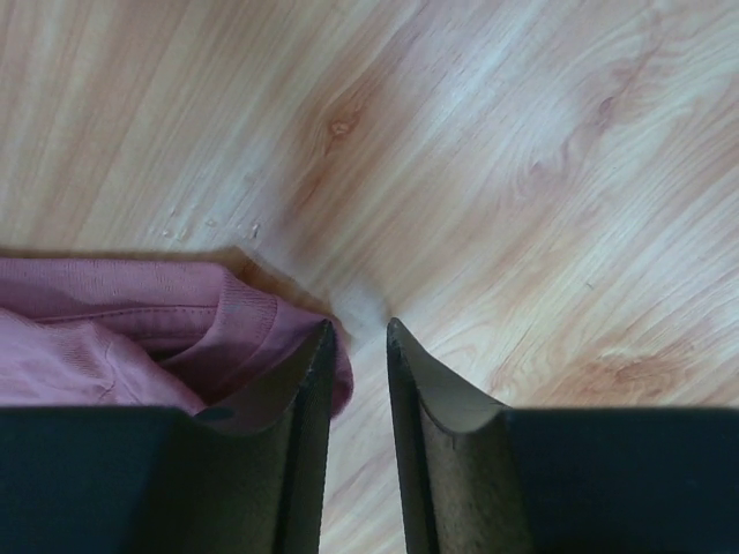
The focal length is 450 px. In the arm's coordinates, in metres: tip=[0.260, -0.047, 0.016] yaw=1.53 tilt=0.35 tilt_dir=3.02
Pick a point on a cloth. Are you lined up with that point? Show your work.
Cloth: pixel (98, 331)
Going straight down, the gripper lands at: (360, 329)
Offset right in the picture ~ -0.080 m
Offset up in the picture ~ 0.010 m
Picture right, in the arm's axes = (cos(yaw), sin(yaw)) = (cos(1.53), sin(1.53)) = (0.041, 0.999)
Picture up, in the arm's axes = (-sin(yaw), cos(yaw)) = (-0.999, 0.041)
Move = offset right * picture right + offset up * picture up = -0.080 * (0.041, 0.999) + 0.010 * (-0.999, 0.041) = (-0.013, -0.080) m
Target = tip + move = (0.260, -0.047) + (-0.013, -0.080) = (0.247, -0.127) m
Length of the move = sqrt((-0.013)**2 + (-0.080)**2) = 0.081 m
Lined up (within 0.02 m)? 0.081 >= 0.02, so no
